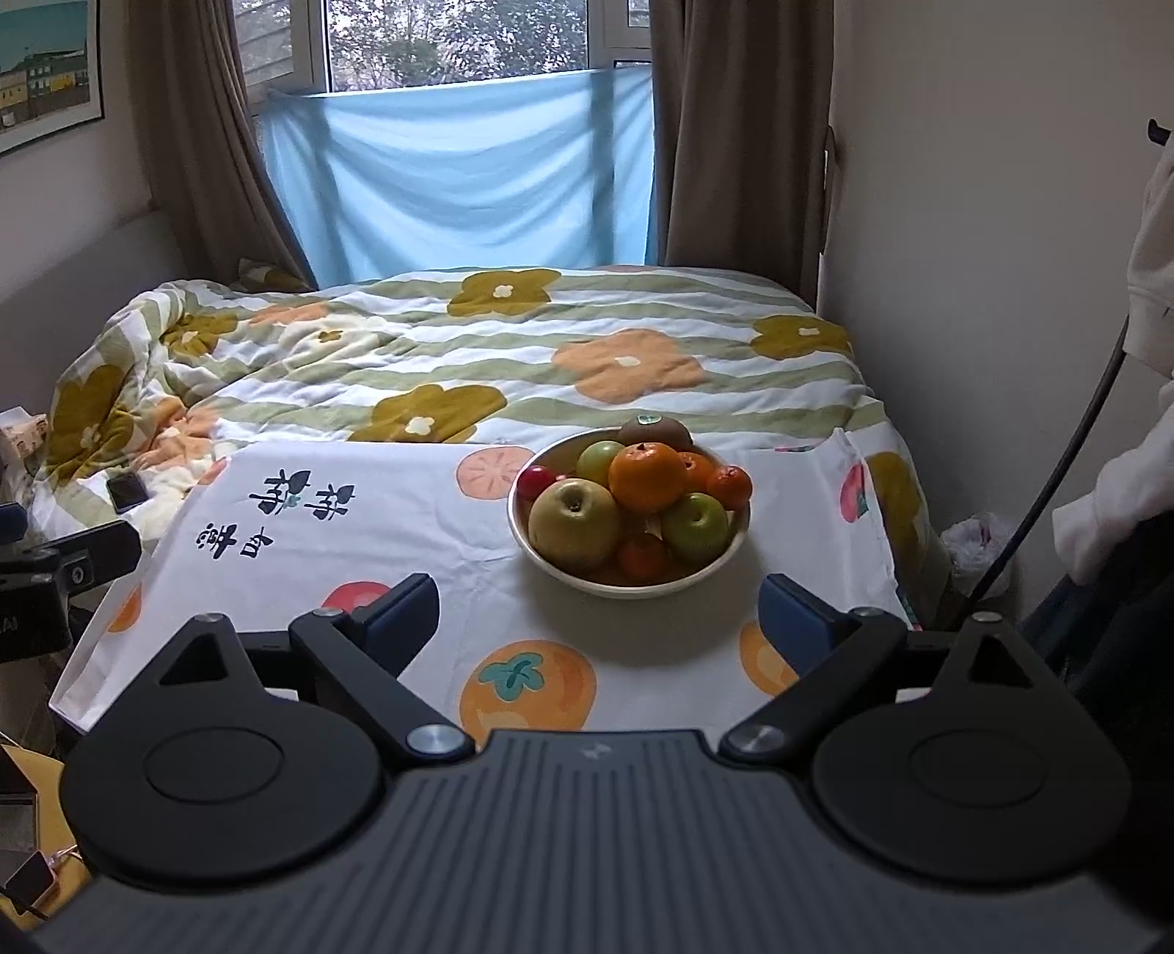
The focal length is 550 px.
What's the green apple at pixel (695, 527)'s width? [cm] Number only.
5.1
How far into the scene is the yellow apple at pixel (573, 525), counting from the camera? [cm] Number only.
39.3
Which is closer to the camera if you compare the white fruit-print cloth and the cream bowl?
cream bowl
